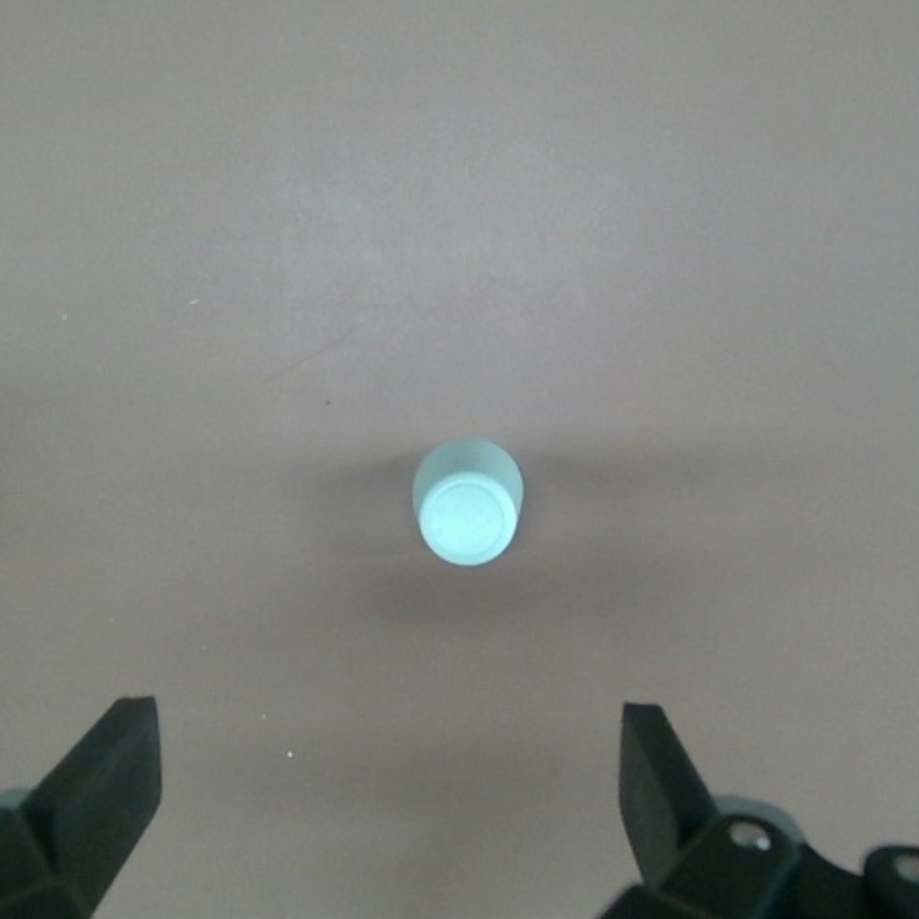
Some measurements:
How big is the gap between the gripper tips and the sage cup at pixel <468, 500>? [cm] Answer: approx 29.0 cm
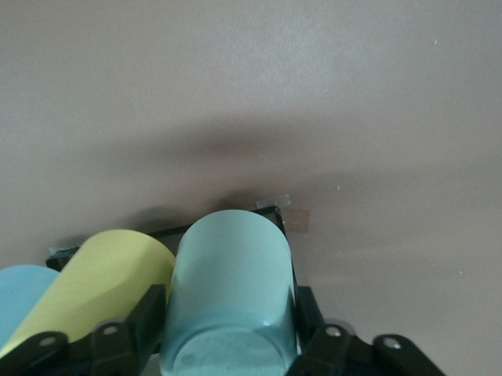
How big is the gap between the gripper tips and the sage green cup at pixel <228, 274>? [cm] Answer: approx 2.6 cm
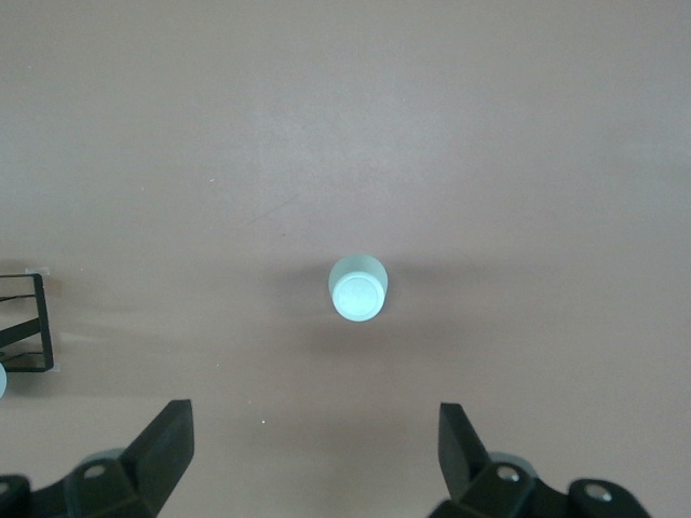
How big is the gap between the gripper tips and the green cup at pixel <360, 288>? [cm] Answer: approx 29.1 cm
